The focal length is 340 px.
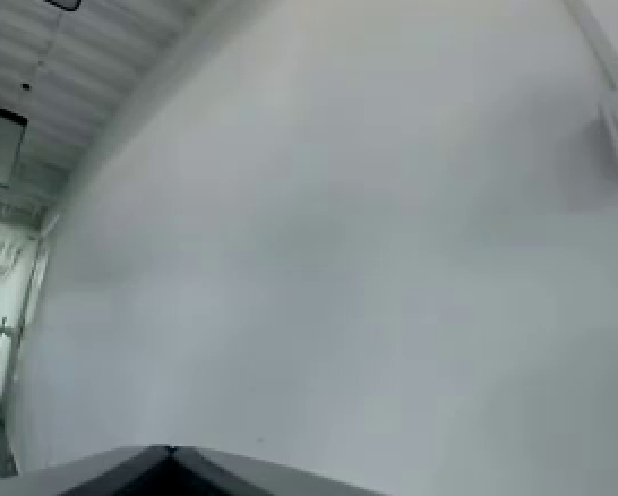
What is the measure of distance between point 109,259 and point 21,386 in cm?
187.8

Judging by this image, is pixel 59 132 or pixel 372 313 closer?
pixel 372 313

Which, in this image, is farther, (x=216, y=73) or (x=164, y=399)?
(x=216, y=73)

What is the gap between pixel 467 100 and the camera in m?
0.478

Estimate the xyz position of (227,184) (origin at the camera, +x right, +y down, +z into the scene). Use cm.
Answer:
(-18.7, -15.4, 80.2)

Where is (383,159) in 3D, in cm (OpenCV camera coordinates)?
(11.6, -13.2, 54.2)

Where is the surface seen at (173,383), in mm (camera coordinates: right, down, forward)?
(-291, 312, 694)

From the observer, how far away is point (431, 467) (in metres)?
0.355

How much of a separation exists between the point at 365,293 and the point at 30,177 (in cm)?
352.9

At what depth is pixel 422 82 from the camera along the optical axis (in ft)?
1.751

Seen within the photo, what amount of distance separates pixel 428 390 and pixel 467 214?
0.210 meters

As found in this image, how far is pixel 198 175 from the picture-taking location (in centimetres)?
91.8

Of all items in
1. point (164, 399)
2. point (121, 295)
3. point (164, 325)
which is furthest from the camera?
point (121, 295)

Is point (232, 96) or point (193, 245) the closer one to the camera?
point (193, 245)

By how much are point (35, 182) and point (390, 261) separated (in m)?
3.546

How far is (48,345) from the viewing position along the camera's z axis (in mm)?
1590

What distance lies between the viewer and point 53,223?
258.7 centimetres

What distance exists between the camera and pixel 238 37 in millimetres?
1022

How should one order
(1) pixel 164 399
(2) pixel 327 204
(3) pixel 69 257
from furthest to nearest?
(3) pixel 69 257 → (1) pixel 164 399 → (2) pixel 327 204

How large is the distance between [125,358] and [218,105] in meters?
0.820

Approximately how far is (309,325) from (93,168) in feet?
6.946

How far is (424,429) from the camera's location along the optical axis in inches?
14.89

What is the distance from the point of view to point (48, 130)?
6.739 feet
